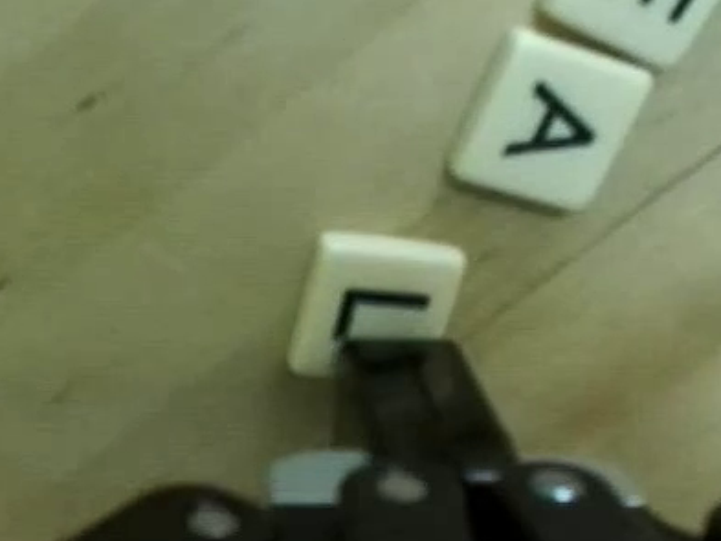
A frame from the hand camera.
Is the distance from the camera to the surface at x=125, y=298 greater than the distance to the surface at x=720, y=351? no
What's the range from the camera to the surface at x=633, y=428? ~19.6 centimeters
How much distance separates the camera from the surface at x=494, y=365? ~18.4 centimeters
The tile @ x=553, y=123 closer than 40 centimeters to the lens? yes
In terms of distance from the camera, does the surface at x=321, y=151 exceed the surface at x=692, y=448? no
